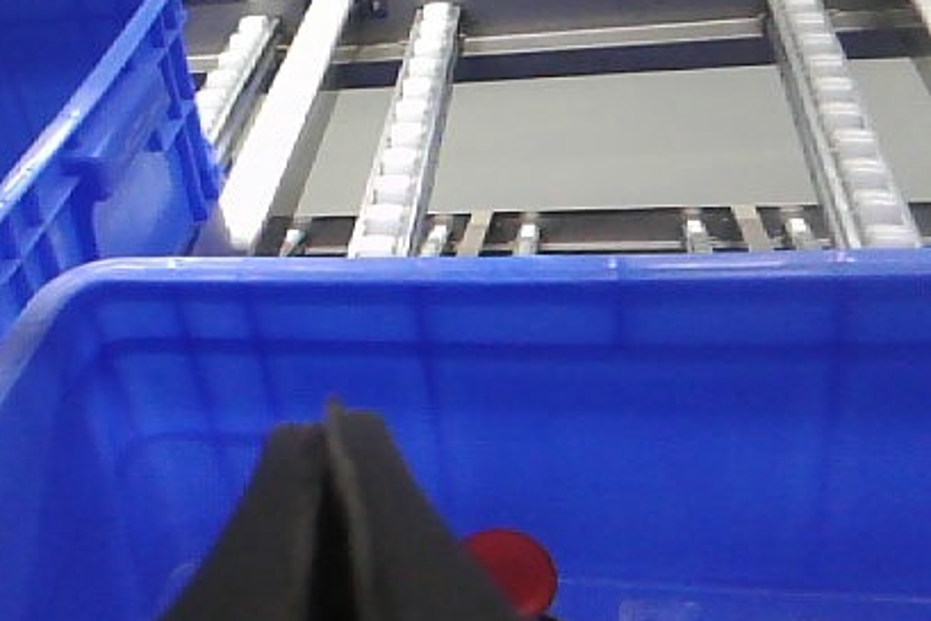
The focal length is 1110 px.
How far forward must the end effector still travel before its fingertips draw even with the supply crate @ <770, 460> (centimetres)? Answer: around 24.2 cm
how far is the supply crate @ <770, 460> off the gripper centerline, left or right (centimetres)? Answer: right 16.4 cm
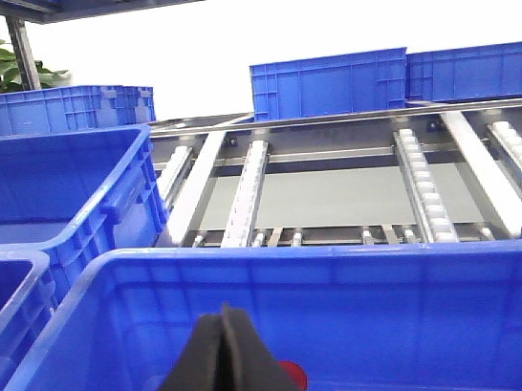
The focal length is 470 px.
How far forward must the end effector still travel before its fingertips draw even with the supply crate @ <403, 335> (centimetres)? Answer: around 24.4 cm
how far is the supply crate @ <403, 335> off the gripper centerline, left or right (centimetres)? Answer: right 16.1 cm
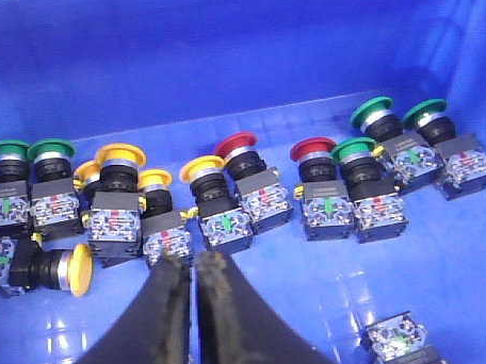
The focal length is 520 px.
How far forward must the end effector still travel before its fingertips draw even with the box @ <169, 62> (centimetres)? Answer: around 30.9 cm
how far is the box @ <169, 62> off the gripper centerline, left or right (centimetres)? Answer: left 1.1 cm
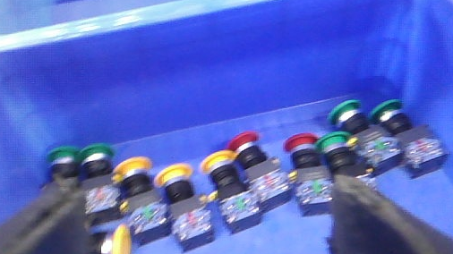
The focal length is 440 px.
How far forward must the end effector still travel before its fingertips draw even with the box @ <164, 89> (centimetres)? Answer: around 32.7 cm
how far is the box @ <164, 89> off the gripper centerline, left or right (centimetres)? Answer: left 3.5 cm
